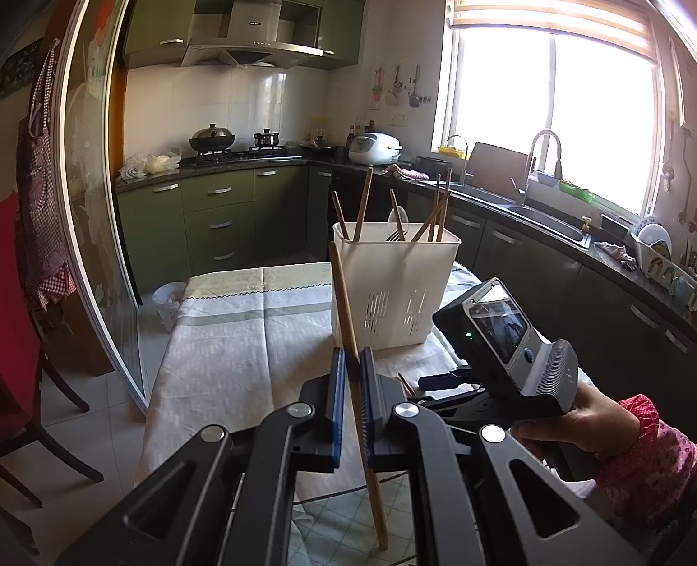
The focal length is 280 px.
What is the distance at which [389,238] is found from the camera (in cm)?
33.8

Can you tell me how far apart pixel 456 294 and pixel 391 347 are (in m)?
0.216

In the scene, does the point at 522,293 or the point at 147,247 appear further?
the point at 147,247

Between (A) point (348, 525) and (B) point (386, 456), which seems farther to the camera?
(A) point (348, 525)

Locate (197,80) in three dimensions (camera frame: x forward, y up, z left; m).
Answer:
(1.404, 1.499, 1.107)

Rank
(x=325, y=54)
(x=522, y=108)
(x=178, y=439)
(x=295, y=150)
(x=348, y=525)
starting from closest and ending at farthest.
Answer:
(x=348, y=525) → (x=178, y=439) → (x=522, y=108) → (x=325, y=54) → (x=295, y=150)

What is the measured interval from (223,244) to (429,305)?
5.383 ft

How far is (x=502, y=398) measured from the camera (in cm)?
15.9

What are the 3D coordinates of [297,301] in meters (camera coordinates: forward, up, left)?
(0.449, -0.029, 0.084)

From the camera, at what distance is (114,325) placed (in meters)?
0.777

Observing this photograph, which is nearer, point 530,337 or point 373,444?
point 373,444

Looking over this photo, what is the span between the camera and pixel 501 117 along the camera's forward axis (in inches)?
50.08

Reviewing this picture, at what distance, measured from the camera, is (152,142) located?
1429mm

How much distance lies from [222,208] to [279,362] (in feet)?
4.967

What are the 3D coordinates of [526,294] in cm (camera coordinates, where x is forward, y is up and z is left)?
(87.0, -3.8, -65.4)

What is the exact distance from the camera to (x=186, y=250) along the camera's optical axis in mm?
1516

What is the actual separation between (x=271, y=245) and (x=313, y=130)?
45.85 inches

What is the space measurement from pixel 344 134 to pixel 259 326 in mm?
2142

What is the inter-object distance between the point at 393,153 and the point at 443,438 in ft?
5.848

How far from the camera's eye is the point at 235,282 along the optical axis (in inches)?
18.95

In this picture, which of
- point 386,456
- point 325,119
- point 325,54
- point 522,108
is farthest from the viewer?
point 325,119

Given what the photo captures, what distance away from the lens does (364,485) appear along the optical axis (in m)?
0.203

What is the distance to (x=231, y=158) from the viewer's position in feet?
5.218
